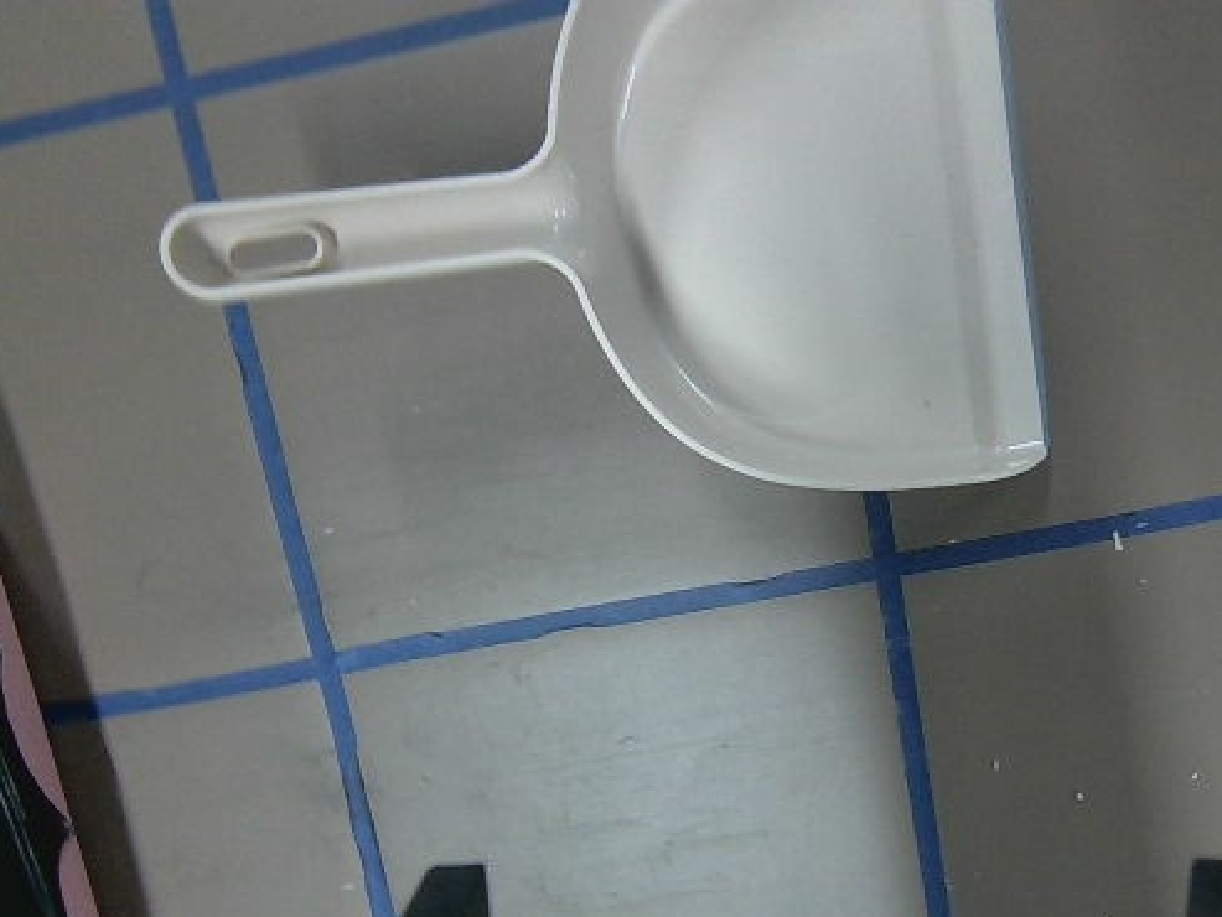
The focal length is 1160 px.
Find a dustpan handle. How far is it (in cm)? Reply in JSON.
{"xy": [244, 249], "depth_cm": 38.7}
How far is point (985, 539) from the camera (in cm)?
46.4
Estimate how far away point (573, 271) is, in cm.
43.8
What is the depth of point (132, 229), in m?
0.458
